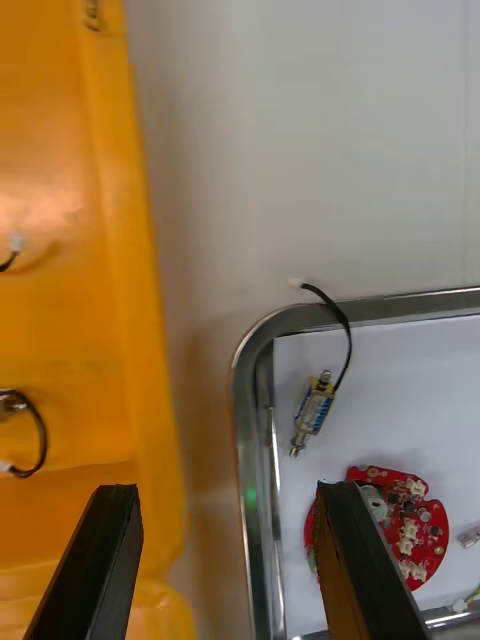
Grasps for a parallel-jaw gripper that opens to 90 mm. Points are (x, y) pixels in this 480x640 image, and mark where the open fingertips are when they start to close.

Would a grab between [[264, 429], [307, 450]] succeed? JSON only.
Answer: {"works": false, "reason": "slips"}

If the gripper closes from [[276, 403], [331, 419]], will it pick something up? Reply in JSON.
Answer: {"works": true}

